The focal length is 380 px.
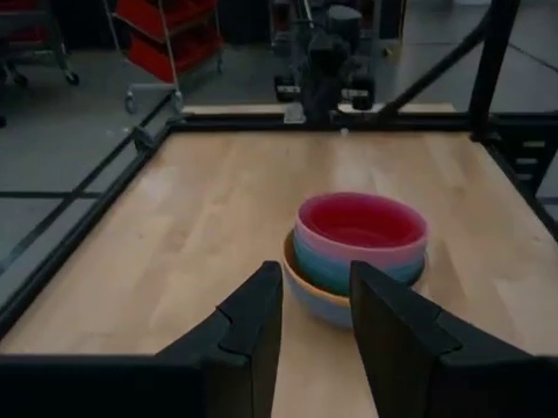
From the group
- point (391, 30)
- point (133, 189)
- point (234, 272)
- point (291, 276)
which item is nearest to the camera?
point (291, 276)

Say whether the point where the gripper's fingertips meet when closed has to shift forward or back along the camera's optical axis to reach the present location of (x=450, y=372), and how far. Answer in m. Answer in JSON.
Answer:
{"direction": "back", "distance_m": 0.055}

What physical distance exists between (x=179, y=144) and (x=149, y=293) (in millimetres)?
464

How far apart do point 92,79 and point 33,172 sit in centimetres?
199.0

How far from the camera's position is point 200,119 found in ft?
3.163

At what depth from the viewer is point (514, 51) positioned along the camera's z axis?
155.15 inches

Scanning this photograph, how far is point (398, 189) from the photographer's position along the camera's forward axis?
672mm

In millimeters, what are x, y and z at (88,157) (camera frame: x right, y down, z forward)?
(-1251, -341, 2498)

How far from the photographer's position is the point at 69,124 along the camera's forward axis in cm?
297.7

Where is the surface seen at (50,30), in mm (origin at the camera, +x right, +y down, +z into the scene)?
(-2149, -1680, 3570)

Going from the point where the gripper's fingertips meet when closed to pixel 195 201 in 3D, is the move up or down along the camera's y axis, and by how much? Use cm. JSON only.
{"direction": "up", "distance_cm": 3.4}

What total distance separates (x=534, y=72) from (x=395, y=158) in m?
3.590

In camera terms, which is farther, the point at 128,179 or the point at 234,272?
the point at 128,179

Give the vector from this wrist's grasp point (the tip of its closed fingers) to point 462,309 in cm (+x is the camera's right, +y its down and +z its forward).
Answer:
(20.7, 10.0, 33.4)

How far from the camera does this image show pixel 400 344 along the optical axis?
7.2 centimetres

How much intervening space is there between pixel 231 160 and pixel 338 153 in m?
0.226

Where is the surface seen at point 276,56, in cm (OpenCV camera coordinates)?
(-3.1, -175.1, 432.4)

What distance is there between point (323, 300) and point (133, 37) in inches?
124.81

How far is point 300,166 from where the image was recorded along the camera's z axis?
2.498ft

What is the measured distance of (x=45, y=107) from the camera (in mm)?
3328

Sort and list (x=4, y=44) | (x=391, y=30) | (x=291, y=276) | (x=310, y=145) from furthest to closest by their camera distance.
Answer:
(x=391, y=30) > (x=4, y=44) > (x=310, y=145) > (x=291, y=276)

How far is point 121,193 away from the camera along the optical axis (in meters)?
0.707

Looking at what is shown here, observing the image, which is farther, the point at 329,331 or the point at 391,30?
the point at 391,30

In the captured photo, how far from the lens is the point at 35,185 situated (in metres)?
2.231

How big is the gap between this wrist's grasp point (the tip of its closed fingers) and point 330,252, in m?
0.268

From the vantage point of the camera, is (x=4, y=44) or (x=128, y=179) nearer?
(x=128, y=179)

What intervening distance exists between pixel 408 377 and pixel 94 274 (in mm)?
543
